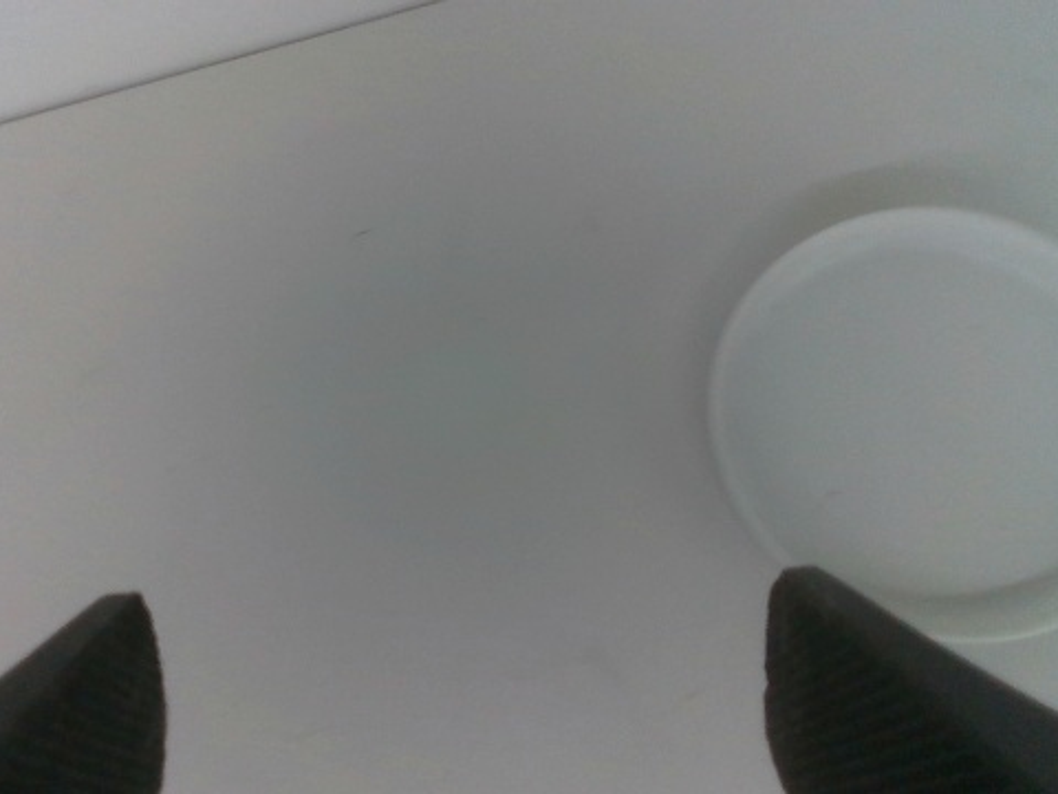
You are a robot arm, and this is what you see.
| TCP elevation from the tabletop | 32.5cm |
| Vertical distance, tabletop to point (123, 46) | 3.8cm |
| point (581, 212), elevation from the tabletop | 0.0cm |
